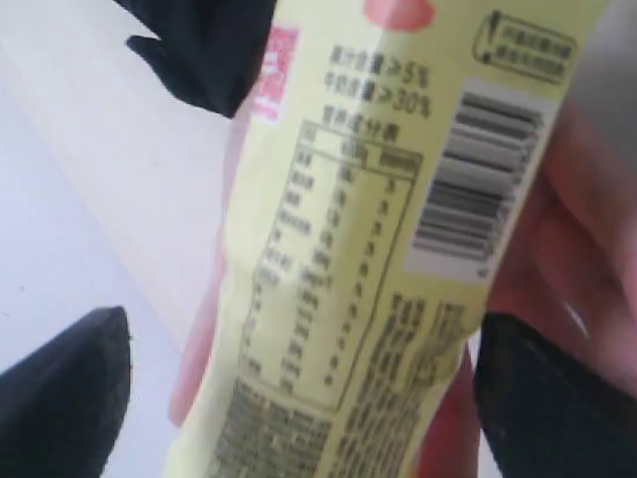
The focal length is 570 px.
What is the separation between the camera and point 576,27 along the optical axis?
0.080 m

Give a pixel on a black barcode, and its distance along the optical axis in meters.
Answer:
(479, 179), 0.084 meters

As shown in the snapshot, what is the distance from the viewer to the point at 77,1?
373mm

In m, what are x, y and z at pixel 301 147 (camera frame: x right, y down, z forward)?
(-0.002, -0.014, 0.084)

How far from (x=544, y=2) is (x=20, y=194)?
50.3 centimetres

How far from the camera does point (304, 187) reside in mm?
84

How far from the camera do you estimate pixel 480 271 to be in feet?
0.298

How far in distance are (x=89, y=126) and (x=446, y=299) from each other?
16.07 inches

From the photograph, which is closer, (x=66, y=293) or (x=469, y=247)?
(x=469, y=247)

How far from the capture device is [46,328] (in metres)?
0.442

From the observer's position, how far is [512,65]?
0.079 metres

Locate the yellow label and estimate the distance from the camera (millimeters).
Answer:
(398, 238), 84 millimeters

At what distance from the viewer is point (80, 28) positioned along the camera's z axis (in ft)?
1.265

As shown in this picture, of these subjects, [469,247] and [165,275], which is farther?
[165,275]

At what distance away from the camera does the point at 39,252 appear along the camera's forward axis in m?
0.470

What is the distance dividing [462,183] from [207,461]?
64 millimetres

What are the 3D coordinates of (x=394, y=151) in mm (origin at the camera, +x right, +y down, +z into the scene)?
(11, -12, 80)

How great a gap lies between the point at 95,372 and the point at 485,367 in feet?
0.241

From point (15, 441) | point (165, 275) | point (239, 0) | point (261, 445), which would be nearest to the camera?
point (15, 441)
